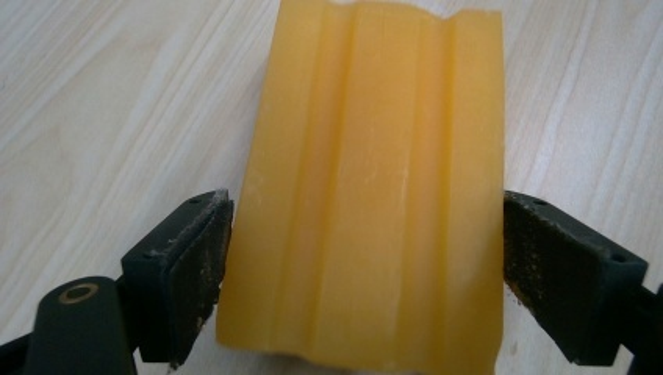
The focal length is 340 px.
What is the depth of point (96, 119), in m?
0.13
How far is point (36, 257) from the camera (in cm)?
12.1
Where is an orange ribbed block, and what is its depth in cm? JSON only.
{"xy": [361, 288], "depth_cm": 8.5}
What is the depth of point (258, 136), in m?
0.10
